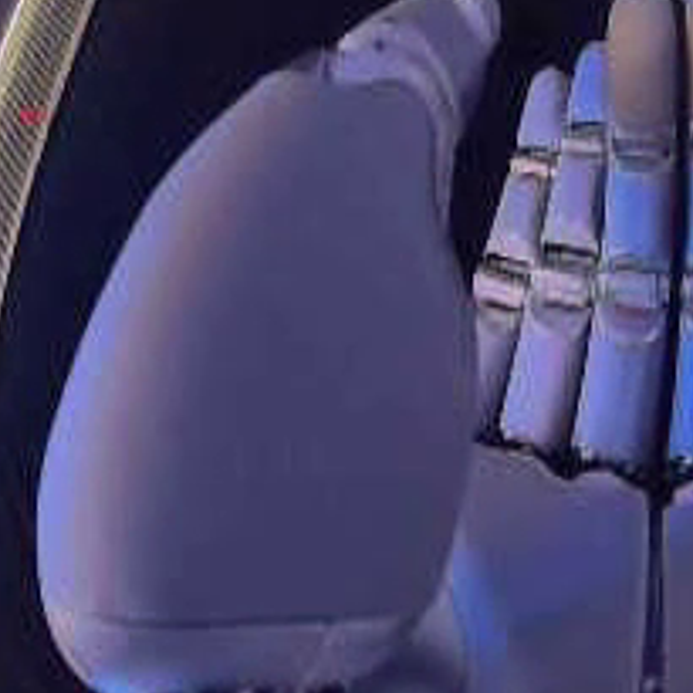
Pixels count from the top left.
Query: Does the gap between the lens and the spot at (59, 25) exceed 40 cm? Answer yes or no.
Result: yes
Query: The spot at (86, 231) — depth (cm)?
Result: About 97.2 cm.
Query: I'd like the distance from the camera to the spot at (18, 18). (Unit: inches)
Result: Looks like 37.3 in.
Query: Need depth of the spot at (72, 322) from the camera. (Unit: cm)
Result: It's about 96.8 cm away.
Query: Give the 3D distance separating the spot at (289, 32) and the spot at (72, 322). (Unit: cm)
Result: Just about 71.0 cm.
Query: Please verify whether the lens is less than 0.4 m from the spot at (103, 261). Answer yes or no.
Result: no
